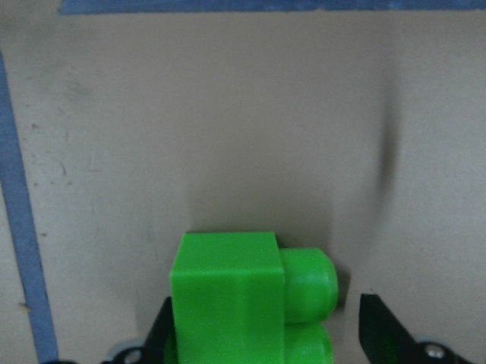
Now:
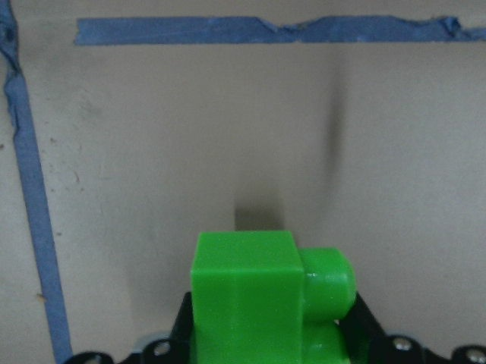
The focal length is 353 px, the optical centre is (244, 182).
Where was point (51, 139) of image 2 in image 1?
[33, 124]
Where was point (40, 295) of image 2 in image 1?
[23, 304]
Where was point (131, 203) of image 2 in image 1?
[126, 199]
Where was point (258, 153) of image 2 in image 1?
[273, 141]
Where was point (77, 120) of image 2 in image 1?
[62, 103]
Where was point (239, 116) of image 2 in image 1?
[251, 97]
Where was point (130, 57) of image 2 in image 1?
[124, 27]
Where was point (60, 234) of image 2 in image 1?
[45, 235]
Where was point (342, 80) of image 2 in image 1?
[370, 55]
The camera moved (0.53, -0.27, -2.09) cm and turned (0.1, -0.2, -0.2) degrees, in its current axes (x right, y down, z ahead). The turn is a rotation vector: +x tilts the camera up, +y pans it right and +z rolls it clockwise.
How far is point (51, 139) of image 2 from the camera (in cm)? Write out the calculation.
Match in image 1: (33, 124)
Lens distortion: small
With the camera's turn undone = (33, 124) rotated by (-0.1, 0.2, 0.2) degrees = (35, 124)
Disparity in x = 35 - 51 = -16 px
Pixels from centre = 35 - 244 = -209 px
Depth = (focal length × move right - pixels from centre × move ahead) / disparity = (353 × 0.53 - (-209) × (-2.09)) / (-16) = (187.09 - 436.81) / (-16) = -249.72 / (-16) = 15.6 cm
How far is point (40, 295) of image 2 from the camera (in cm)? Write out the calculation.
Match in image 1: (23, 304)
Lens distortion: small
With the camera's turn undone = (23, 304) rotated by (-0.1, 0.2, 0.2) degrees = (24, 304)
Disparity in x = 24 - 40 = -16 px
Pixels from centre = 24 - 244 = -220 px
Depth = (focal length × move right - pixels from centre × move ahead) / disparity = (353 × 0.53 - (-220) × (-2.09)) / (-16) = (187.09 - 459.8) / (-16) = -272.71 / (-16) = 17.0 cm
